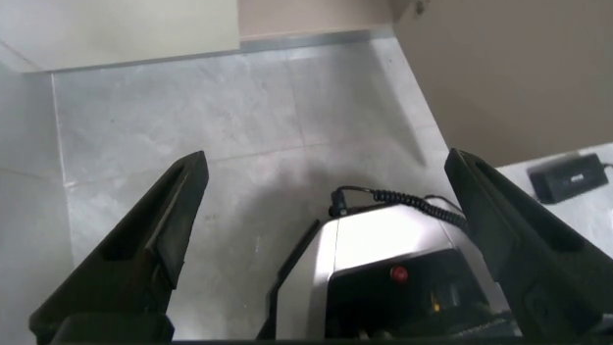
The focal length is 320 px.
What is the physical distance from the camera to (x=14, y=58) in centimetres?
56.2

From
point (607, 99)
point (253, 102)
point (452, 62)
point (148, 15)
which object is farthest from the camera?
point (253, 102)

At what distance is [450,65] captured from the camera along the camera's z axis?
26.32 inches

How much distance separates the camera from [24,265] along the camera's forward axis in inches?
21.58

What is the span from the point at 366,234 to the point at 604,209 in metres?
0.857

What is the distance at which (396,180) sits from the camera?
2.766 ft

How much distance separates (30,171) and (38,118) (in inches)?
4.78

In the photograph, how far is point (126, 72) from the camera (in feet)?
2.509

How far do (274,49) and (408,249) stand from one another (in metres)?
0.594

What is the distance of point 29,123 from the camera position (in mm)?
627

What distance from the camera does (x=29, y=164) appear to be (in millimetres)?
610

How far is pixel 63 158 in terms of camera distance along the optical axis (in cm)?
71.3

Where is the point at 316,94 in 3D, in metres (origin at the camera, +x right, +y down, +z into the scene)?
(0.025, -0.206, 0.850)

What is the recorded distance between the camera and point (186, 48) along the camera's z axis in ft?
2.182

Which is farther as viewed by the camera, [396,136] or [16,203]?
[396,136]

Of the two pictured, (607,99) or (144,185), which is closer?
(607,99)

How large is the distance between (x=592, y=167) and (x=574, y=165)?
0.055 m

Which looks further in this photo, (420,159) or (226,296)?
(420,159)

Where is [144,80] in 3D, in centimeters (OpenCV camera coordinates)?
(-39.3, -22.2, 77.2)

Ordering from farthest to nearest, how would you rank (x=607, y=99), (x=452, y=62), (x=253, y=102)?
1. (x=253, y=102)
2. (x=452, y=62)
3. (x=607, y=99)

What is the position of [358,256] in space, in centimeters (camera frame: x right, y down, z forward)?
(8.9, 14.5, 55.3)

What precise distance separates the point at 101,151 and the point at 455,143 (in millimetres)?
812

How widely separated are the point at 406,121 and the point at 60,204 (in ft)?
2.795
